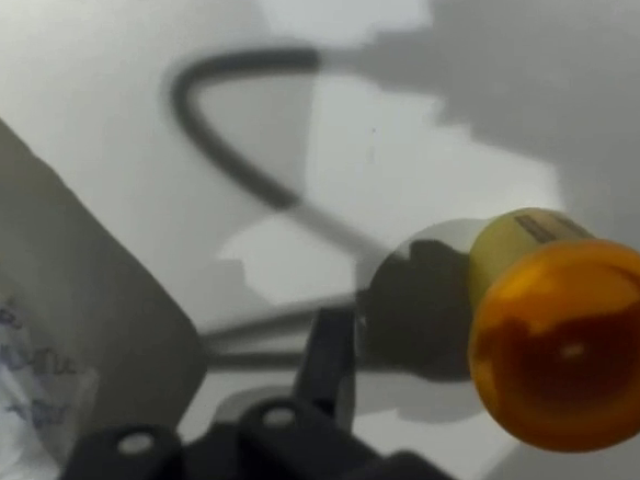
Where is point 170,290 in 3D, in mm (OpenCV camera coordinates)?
(-41, 14, 231)

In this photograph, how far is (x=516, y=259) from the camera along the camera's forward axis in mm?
179

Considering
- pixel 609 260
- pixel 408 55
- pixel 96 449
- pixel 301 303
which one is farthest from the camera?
pixel 301 303

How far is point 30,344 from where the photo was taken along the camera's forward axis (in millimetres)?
182

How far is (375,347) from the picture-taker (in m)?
0.23

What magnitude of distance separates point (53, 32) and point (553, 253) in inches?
5.28

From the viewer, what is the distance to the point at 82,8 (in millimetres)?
206

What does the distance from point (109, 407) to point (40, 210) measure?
61mm

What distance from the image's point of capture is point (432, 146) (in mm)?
215

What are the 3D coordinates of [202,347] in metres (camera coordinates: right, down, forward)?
(-0.033, 0.031, 0.236)

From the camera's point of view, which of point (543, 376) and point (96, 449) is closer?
point (96, 449)

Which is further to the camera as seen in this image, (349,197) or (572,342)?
(349,197)

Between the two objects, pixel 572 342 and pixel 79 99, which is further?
pixel 79 99

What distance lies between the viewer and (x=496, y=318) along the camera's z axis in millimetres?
169

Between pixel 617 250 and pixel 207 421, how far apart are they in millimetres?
135

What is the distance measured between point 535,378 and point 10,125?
146 millimetres

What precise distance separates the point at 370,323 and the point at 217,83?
7.9 cm

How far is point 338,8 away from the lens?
20.4cm

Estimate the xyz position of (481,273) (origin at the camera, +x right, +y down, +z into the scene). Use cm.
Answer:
(4.1, 0.9, 20.2)

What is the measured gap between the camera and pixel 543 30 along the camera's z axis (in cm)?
20.5

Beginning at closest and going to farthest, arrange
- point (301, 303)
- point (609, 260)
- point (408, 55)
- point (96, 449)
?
point (96, 449)
point (609, 260)
point (408, 55)
point (301, 303)

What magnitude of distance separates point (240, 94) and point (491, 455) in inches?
5.23

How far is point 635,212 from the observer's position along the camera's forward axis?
8.67 inches
